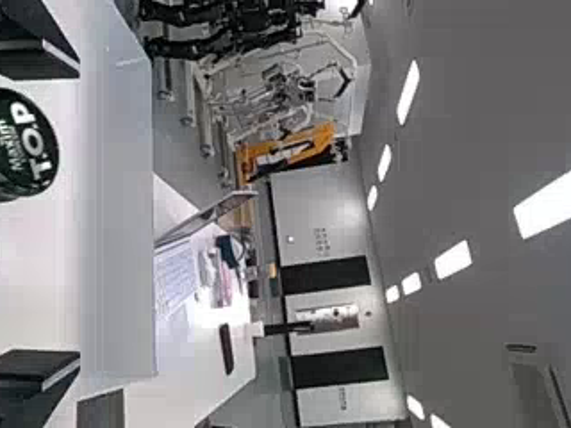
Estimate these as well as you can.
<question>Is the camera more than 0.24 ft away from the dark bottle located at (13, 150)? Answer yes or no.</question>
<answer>Yes.</answer>
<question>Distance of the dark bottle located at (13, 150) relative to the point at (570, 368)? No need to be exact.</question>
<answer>~12 ft.</answer>
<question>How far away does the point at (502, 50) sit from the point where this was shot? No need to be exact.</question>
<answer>~11 ft.</answer>
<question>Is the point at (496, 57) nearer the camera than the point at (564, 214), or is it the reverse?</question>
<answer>The point at (564, 214).</answer>
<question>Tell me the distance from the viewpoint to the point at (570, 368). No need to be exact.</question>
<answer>~9 ft.</answer>
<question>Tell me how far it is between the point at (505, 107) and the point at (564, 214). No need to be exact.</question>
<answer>~3 ft.</answer>
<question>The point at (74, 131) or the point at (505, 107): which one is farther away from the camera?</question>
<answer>The point at (505, 107).</answer>
